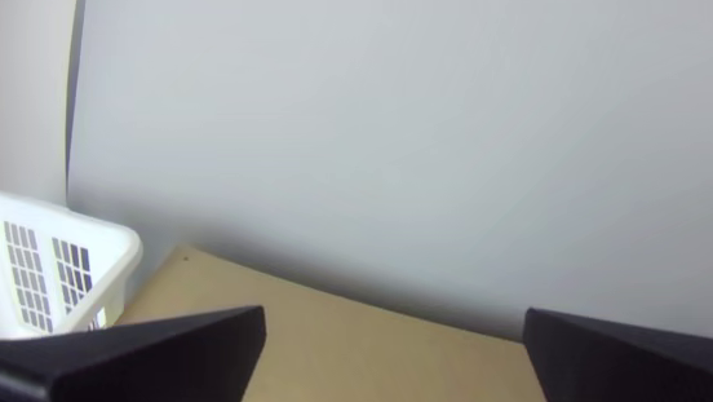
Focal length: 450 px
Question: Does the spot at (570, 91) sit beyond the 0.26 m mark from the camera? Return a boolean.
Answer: true

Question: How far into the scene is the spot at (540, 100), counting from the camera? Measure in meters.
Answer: about 0.618 m

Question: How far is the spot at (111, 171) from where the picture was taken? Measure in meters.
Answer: about 0.805 m

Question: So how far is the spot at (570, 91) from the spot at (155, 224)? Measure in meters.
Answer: about 0.788 m

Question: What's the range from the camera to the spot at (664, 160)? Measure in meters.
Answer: about 0.611 m

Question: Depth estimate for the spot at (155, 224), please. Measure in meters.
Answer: about 0.831 m

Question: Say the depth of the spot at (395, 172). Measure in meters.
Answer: about 0.705 m

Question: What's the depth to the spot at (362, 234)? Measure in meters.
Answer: about 0.757 m

